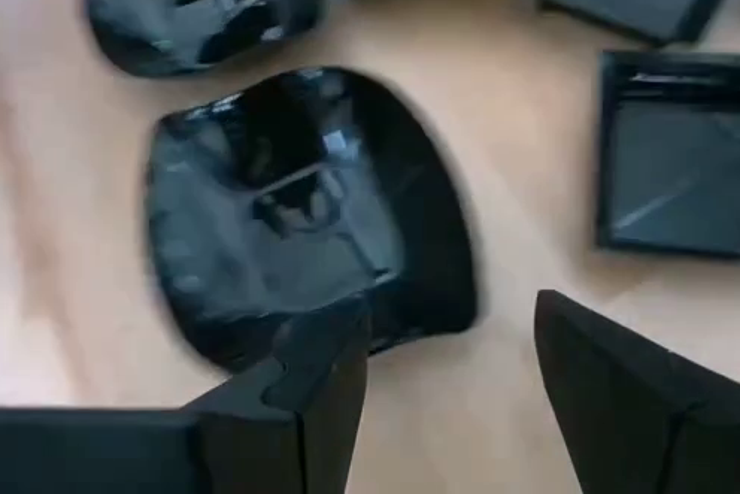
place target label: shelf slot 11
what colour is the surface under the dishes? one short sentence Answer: The surface is a light tan, wood-like colour.
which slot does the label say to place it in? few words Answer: Shelf slot 11
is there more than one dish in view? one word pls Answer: Yes
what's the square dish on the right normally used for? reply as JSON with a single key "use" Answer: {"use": "holding or serving small portions of food or sauce"}
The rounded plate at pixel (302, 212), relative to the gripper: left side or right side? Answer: left
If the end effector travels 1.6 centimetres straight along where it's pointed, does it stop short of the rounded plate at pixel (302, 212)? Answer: yep
